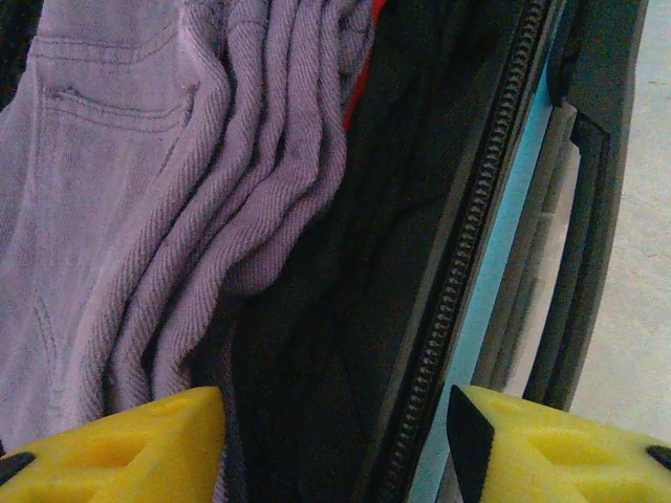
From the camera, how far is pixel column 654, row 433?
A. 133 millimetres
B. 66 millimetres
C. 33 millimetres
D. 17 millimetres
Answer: A
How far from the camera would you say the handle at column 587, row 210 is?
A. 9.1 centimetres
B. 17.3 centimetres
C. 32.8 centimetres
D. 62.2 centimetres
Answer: A
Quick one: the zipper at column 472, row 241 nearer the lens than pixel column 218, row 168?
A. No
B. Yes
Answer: B
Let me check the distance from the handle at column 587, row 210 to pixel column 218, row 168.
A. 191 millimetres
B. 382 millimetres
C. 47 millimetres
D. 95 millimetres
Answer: D
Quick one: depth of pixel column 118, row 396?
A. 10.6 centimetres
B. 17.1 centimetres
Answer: A
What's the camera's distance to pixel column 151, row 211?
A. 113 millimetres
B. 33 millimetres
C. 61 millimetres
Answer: A
